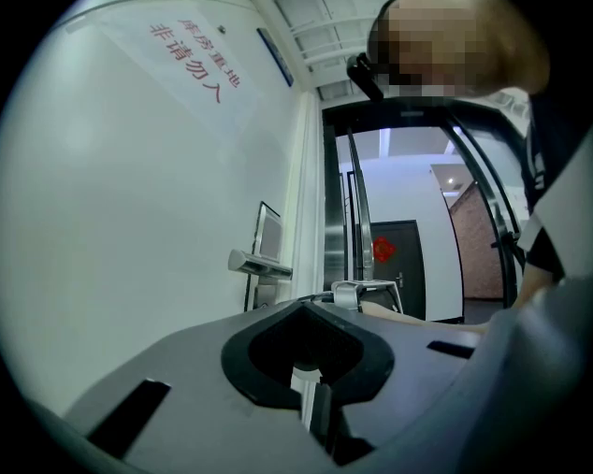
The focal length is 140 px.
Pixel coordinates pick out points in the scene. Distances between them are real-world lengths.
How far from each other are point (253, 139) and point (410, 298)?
11.115 feet

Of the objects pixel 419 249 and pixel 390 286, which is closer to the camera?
pixel 390 286

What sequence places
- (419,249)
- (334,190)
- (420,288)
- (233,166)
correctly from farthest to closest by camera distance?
(419,249)
(420,288)
(334,190)
(233,166)

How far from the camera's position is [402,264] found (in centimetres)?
252.5

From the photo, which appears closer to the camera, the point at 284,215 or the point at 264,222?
the point at 264,222

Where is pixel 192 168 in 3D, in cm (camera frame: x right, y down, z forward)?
(-12.4, -8.1, 13.5)

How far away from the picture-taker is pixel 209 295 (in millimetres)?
154

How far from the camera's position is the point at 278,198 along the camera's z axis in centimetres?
31.7

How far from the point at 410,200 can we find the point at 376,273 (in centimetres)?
207.1

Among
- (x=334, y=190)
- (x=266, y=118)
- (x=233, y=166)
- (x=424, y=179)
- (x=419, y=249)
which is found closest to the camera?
(x=233, y=166)

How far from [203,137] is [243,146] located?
0.272 ft

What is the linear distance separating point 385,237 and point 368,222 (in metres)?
2.834

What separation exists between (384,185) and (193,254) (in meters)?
4.190

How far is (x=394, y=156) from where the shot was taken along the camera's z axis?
3348 millimetres

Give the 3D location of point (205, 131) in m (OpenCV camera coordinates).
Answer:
(-0.123, -0.143, 0.144)

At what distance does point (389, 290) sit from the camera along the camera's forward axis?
6.91 inches

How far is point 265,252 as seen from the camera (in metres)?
0.251

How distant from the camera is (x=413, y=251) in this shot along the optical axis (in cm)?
253.1

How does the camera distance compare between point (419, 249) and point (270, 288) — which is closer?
point (270, 288)

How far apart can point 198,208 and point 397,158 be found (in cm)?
502.4

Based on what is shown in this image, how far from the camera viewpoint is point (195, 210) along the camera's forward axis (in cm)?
14.3

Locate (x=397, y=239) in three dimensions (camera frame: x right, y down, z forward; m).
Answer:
(2.238, 0.066, 2.755)

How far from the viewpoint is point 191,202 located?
0.138 m
